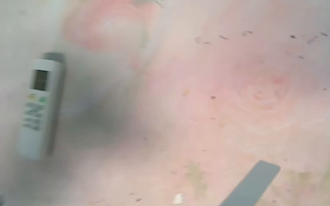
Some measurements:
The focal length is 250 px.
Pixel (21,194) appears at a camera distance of 430 mm.
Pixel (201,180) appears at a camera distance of 253 mm.
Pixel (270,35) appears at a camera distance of 223 mm.
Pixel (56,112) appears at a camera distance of 400 mm.
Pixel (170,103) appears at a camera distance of 283 mm.
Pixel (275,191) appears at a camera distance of 209 mm.
